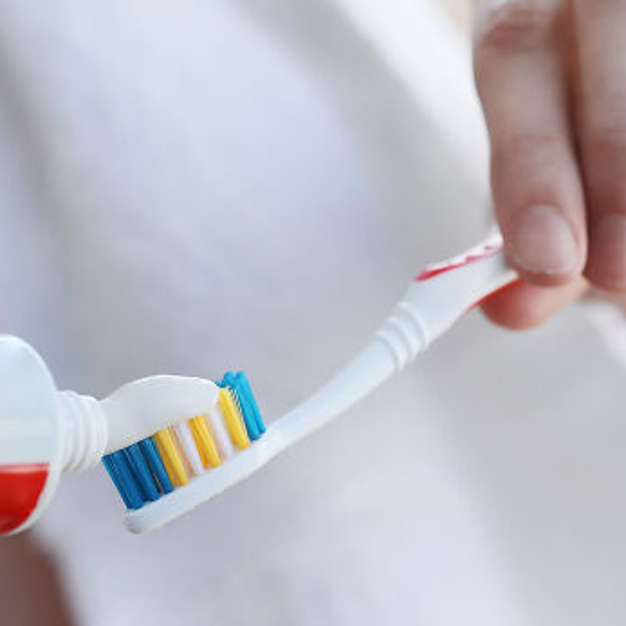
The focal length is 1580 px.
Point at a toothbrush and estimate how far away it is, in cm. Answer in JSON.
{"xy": [311, 414], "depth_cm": 30.3}
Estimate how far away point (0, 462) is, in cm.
22.6
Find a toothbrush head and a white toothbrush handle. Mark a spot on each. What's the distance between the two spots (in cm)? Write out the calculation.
Toothbrush head: at (190, 459), depth ≈ 27.6 cm
White toothbrush handle: at (403, 336), depth ≈ 30.5 cm
Gap in the image plane ≈ 4.5 cm
Depth gap = 30.5 - 27.6 = 2.9 cm
Distance = √(gap in the image plane² + depth gap²) = √(4.5² + 2.9²) = 5.4 cm
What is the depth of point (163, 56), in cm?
37.9
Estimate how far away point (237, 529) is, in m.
0.390
